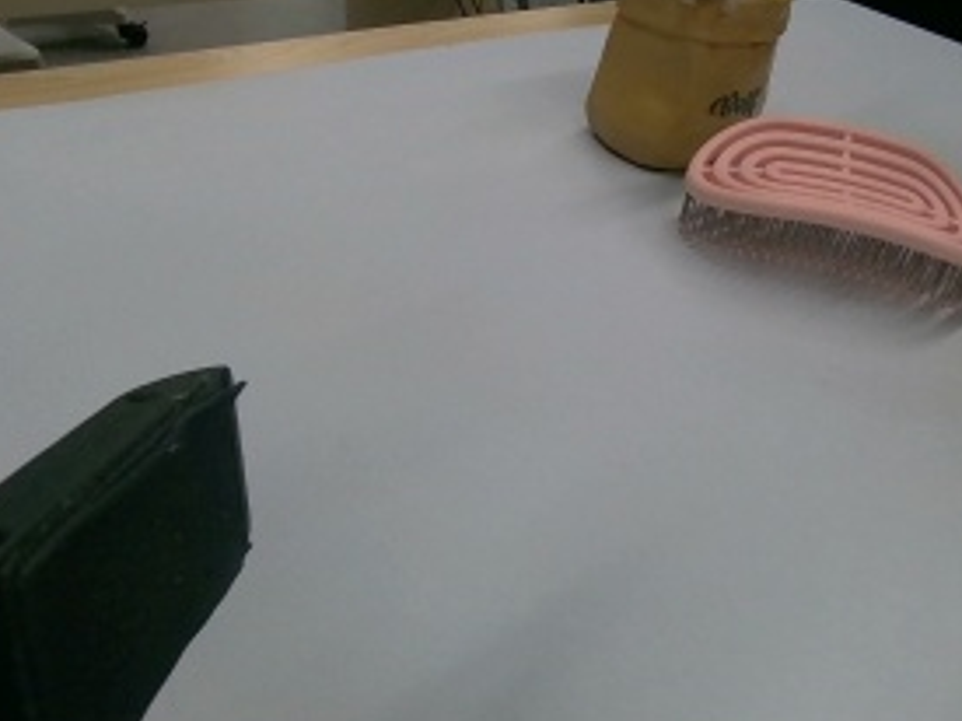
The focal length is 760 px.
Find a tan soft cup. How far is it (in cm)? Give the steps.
Pixel: (680, 82)
Endpoints: (609, 39), (763, 86)
Size in pixels = sqrt((763 - 609)^2 + (86 - 39)^2) = 161 px
Real size ≈ 7.2 cm
Depth = focal length * real size / size in pixels = 760 * 7.2 / 161 = 34.0 cm
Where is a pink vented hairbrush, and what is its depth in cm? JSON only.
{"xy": [820, 197], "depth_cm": 28.8}
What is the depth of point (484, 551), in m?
0.184
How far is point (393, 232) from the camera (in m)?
0.287
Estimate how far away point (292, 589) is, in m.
0.170
